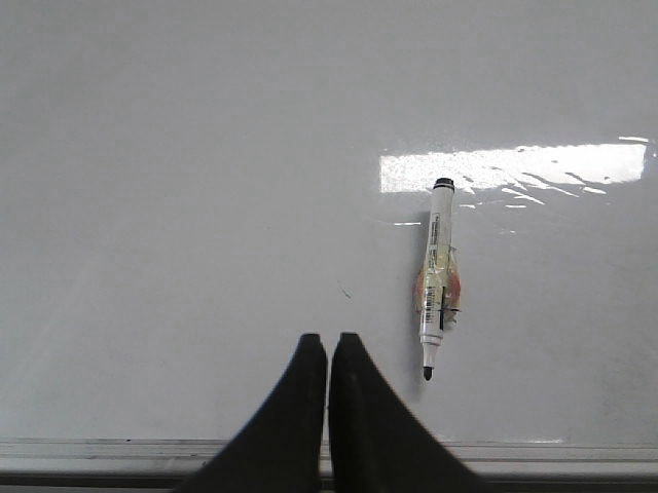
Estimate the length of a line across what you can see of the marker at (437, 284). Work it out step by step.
Actual span ≈ 12.3 cm
Edges: (435, 358), (442, 178)
Apparent span = √((442 - 435)² + (358 - 178)²) = 180 px
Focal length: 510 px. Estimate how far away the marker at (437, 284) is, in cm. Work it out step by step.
Distance = focal length · actual span / apparent span = 510 · 12.3 / 180 = 34.9 cm
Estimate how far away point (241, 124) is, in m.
0.414
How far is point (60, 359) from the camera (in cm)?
32.8
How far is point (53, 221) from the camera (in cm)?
37.4
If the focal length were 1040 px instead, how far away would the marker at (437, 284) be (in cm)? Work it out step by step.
Distance = focal length · actual span / apparent span = 1040 · 12.3 / 180 = 71.1 cm
